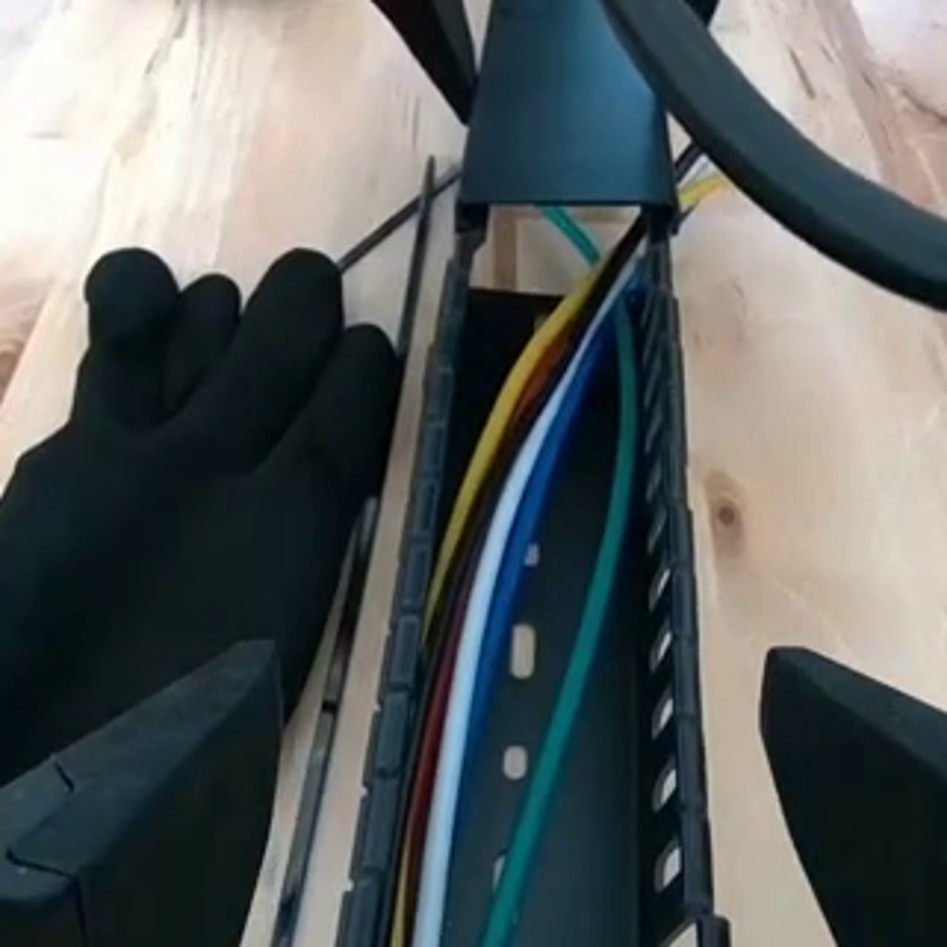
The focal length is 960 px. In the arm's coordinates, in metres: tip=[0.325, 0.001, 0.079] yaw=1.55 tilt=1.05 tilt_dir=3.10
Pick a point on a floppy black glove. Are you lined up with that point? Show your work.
Floppy black glove: pixel (57, 609)
Going straight down, the gripper lands at: (497, 908)
Gap right in the picture ≈ -0.084 m
Gap up in the picture ≈ 0.051 m
Picture right, in the arm's axes = (cos(yaw), sin(yaw)) = (cos(1.55), sin(1.55)) = (0.021, 1.000)
Picture up, in the arm's axes = (-sin(yaw), cos(yaw)) = (-1.000, 0.021)
Move = gap right × picture right + gap up × picture up = -0.084 × (0.021, 1.000) + 0.051 × (-1.000, 0.021) = (-0.053, -0.083) m
Goal = tip + move = (0.325, 0.001) + (-0.053, -0.083) = (0.272, -0.082) m
Length of the move = √((-0.053)² + (-0.083)²) = 0.098 m
Lined up (within 0.02 m)? 0.098 ≥ 0.02, so no
